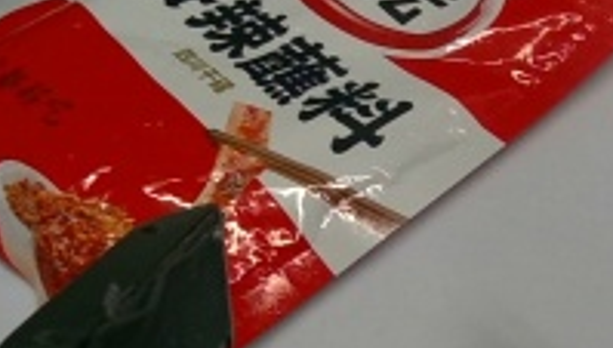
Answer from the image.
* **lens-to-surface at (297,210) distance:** 17.1 centimeters
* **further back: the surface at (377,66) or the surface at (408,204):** the surface at (377,66)
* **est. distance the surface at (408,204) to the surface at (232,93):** 6.1 centimeters
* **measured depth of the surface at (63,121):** 19.4 centimeters
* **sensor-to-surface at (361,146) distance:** 17.9 centimeters
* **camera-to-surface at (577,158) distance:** 17.5 centimeters
